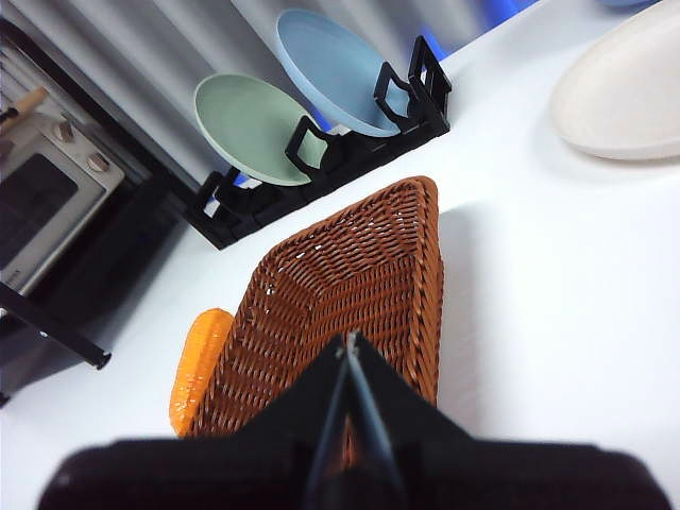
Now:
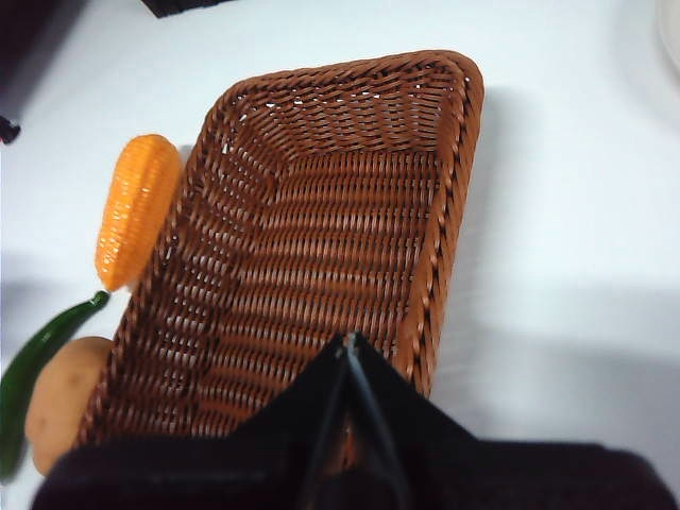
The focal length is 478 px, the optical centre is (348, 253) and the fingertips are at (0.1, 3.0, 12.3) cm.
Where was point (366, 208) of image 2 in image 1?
[379, 301]
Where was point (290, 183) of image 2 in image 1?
[321, 308]
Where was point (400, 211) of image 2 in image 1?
[399, 297]
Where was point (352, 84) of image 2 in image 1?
[352, 219]
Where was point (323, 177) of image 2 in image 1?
[345, 295]
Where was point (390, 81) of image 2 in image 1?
[377, 208]
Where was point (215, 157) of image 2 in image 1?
[260, 298]
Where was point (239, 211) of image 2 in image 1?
[282, 335]
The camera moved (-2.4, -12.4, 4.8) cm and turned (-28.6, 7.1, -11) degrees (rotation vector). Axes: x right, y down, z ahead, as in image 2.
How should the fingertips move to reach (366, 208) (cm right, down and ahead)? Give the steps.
Match in image 1: (379, 301)
Lens distortion: small
Without the rotation = (379, 301) rotated by (28.6, -7.1, 11) degrees = (333, 52)
Shift in y = 52 − 208 = -156 px
Pixels from centre = 52 − 253 = -201 px
Depth = (focal length × move down − pixels from centre × move ahead) ÷ shift = (478 × (-12.4) − (-201) × 4.8) ÷ (-156) = (-5927.2 − (-964.8)) ÷ (-156) = -4962.4 ÷ (-156) = 31.8 cm
Right of the camera = (x − centre x) × depth ÷ focal length = (366 − 348) × 31.8 ÷ 478 = 1.2 cm
Down from the camera = (y − centre y) × depth ÷ focal length = (208 − 253) × 31.8 ÷ 478 = -3.0 cm
From the fingertips = (right, down, depth) − fingertips = (1.2, -3.0, 31.8) − (0.1, 3.0, 12.3) = (1.1, -6.0, 19.5) cm
Between the fingers? no
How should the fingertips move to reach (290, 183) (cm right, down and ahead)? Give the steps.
Match in image 1: (321, 308)
Lens distortion: small
Without the rotation = (321, 308) rotated by (28.6, -7.1, 11) degrees = (269, 46)
Shift in y = 46 − 183 = -137 px
Pixels from centre = 46 − 253 = -207 px
Depth = (focal length × move down − pixels from centre × move ahead) ÷ shift = (478 × (-12.4) − (-207) × 4.8) ÷ (-137) = (-5927.2 − (-993.6)) ÷ (-137) = -4933.6 ÷ (-137) = 36.0 cm
Right of the camera = (x − centre x) × depth ÷ focal length = (290 − 348) × 36.0 ÷ 478 = -4.4 cm
Down from the camera = (y − centre y) × depth ÷ focal length = (183 − 253) × 36.0 ÷ 478 = -5.3 cm
From the fingertips = (right, down, depth) − fingertips = (-4.4, -5.3, 36.0) − (0.1, 3.0, 12.3) = (-4.5, -8.3, 23.7) cm
Between the fingers? no
